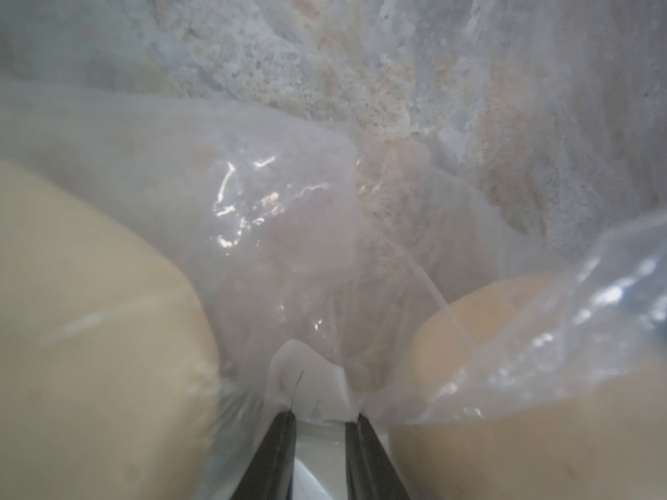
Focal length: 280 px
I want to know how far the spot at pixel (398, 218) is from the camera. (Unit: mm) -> The camera is 99 mm from the spot at pixel (398, 218).
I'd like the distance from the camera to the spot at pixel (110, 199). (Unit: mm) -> That's 67 mm.
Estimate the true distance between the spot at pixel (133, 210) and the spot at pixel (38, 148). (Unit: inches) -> About 0.9 in, straight-line.
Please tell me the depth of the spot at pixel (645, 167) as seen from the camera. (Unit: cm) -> I'd say 14.7 cm.
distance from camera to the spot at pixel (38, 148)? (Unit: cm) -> Approximately 6.1 cm.
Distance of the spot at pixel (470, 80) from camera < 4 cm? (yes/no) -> No
